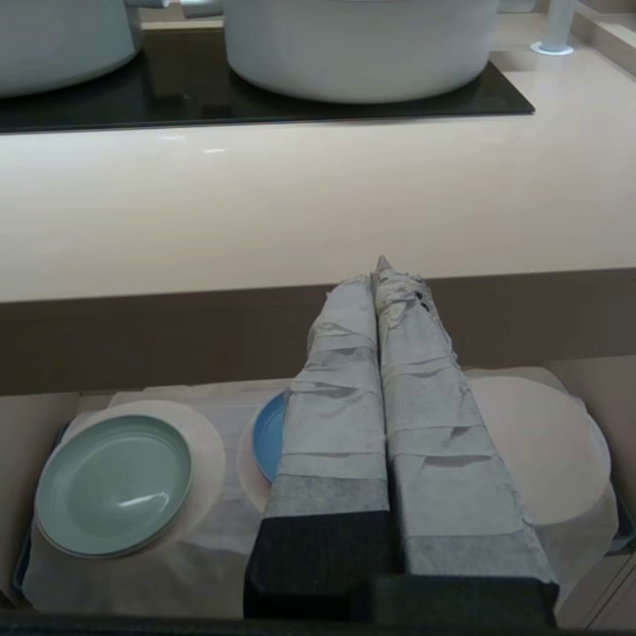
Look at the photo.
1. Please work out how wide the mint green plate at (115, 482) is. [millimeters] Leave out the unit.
189
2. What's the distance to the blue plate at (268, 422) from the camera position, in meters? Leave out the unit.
0.77
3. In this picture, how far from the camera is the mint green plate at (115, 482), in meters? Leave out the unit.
0.72
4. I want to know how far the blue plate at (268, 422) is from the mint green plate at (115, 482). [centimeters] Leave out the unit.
21
